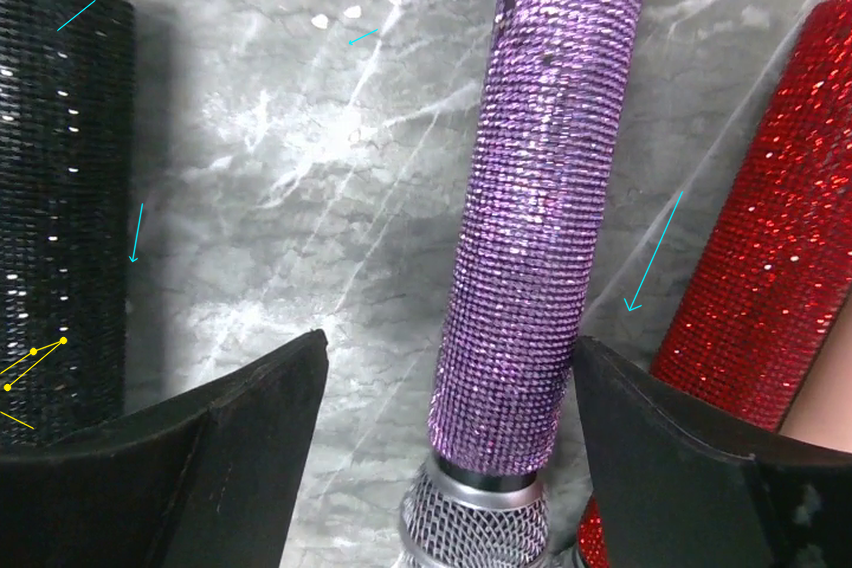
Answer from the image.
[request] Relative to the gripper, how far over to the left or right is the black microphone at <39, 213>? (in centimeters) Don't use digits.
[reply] Eleven centimetres to the left.
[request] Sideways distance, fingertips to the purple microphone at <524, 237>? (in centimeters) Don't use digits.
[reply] Two centimetres to the right.
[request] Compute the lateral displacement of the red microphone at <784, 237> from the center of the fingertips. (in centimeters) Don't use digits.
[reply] Nine centimetres to the right.
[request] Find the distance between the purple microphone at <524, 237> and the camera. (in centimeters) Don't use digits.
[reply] Thirteen centimetres.
